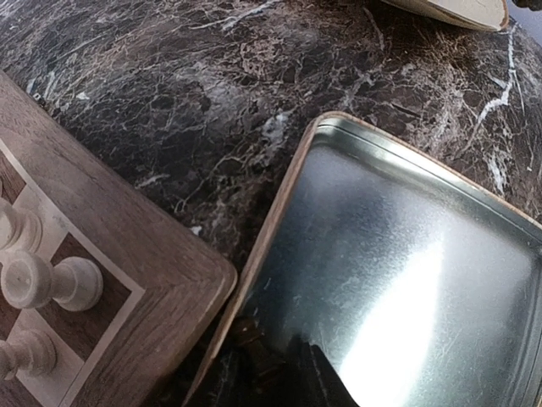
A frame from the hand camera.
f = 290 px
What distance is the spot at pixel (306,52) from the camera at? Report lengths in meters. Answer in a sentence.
The distance from the camera to the spot at pixel (306,52) is 0.136 meters.
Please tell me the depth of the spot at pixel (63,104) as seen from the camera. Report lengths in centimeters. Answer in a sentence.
Looking through the camera, the spot at pixel (63,104) is about 12.2 centimeters away.
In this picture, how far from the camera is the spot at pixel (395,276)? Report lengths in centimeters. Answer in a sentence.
In camera coordinates, the spot at pixel (395,276) has a depth of 10.3 centimeters.
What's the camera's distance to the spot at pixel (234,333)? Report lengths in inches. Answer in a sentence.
Seen from the camera, the spot at pixel (234,333) lies at a depth of 3.6 inches.
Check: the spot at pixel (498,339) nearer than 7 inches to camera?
yes
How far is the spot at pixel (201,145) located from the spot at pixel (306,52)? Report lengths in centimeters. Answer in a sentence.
The spot at pixel (201,145) and the spot at pixel (306,52) sit about 7.4 centimeters from each other.
